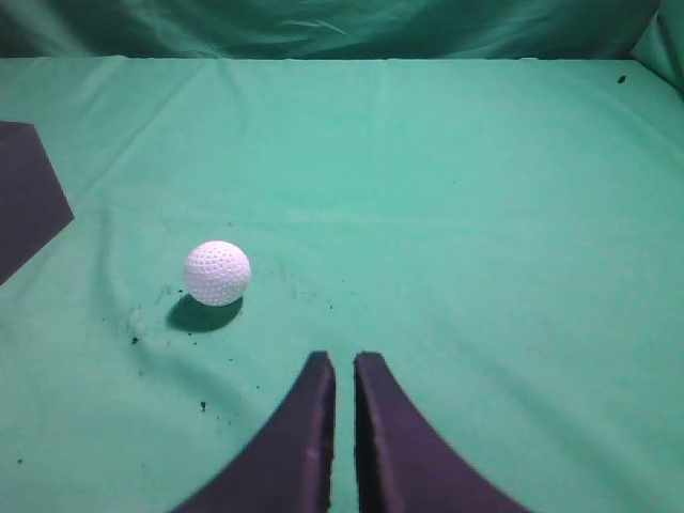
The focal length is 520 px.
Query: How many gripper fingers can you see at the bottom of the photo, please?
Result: Two gripper fingers.
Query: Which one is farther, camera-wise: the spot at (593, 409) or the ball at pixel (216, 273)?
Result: The ball at pixel (216, 273)
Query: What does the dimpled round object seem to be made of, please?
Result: It seems to be made of hard plastic or a similar smooth material.
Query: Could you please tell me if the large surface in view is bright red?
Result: No, it's green.
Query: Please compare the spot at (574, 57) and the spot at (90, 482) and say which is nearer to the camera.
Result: The spot at (90, 482)
